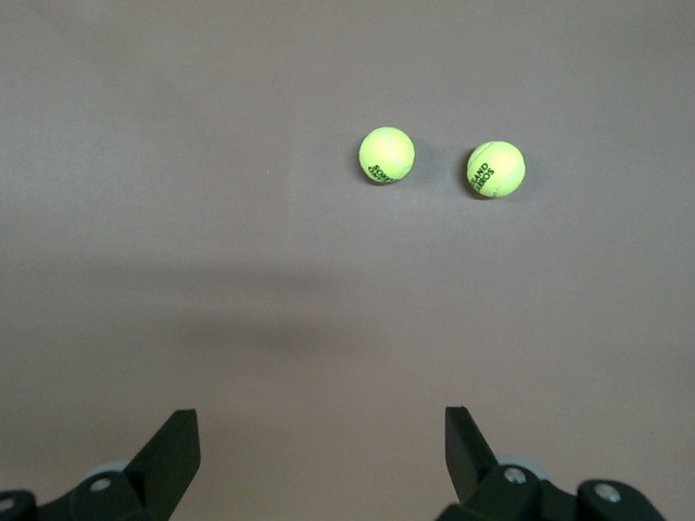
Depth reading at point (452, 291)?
57.0 centimeters
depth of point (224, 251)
57.3 centimeters
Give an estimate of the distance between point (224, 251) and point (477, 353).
37.4 centimeters
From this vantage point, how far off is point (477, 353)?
57.8 centimeters
